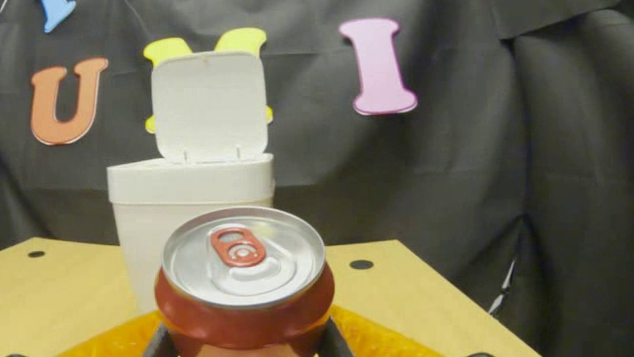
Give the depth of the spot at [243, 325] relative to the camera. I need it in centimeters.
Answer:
I'd say 8.6 cm.
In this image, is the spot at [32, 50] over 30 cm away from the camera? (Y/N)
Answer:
Y
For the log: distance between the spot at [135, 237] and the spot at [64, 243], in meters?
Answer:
approx 0.694 m
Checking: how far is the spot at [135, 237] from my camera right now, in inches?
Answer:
It's roughly 12.3 in from the lens.
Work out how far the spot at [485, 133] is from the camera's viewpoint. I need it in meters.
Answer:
The spot at [485, 133] sits about 0.779 m away.
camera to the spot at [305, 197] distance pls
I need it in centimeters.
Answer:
I'd say 79.0 cm.
